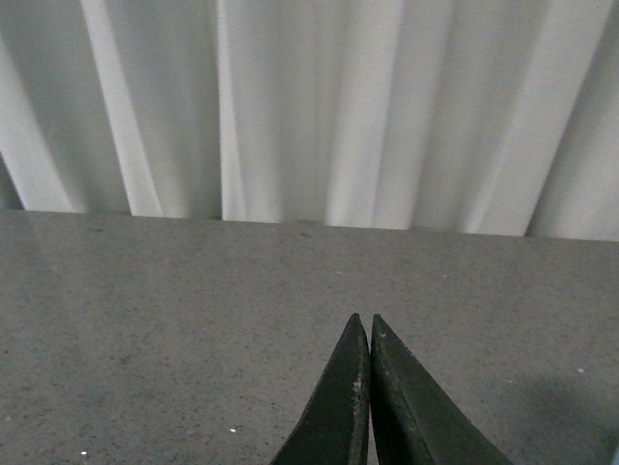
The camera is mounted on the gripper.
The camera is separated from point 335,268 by 21.8 in.
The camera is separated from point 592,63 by 19.2 in.
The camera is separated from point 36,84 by 21.3 in.
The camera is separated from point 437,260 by 22.6 in.
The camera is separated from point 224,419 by 14.5 in.
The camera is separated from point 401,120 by 21.0 in.
